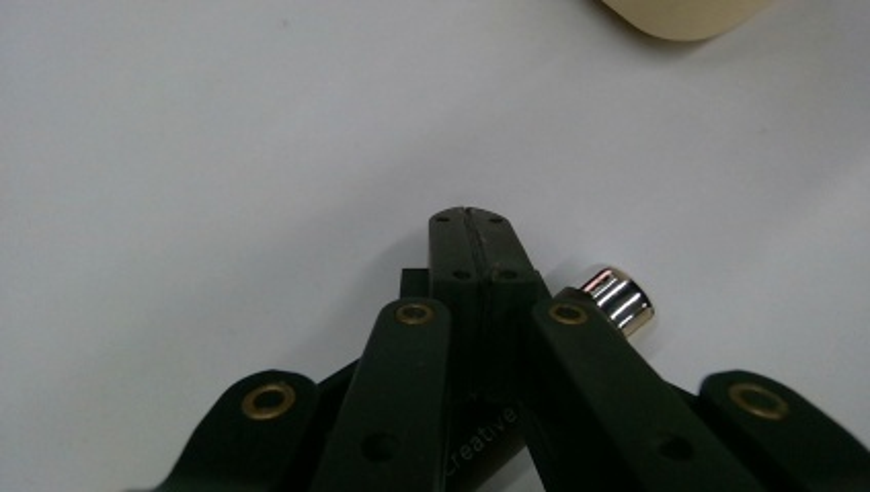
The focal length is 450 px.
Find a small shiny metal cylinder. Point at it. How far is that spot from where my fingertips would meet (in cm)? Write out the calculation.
Where the fingertips would meet: pixel (474, 254), depth ≈ 11.2 cm
Small shiny metal cylinder: pixel (618, 300), depth ≈ 10.4 cm
Ahead = object depth - fingertip depth = 10.4 - 11.2 = -0.8 cm
Right of the fingertips ≈ 3.3 cm
Down from the fingertips ≈ 1.1 cm
Distance = √(ahead² + right² + down²) = √((-0.8)² + 3.3² + 1.1²) = 3.6 cm
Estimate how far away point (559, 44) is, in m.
0.137
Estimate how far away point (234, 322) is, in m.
0.112
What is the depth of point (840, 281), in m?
0.107
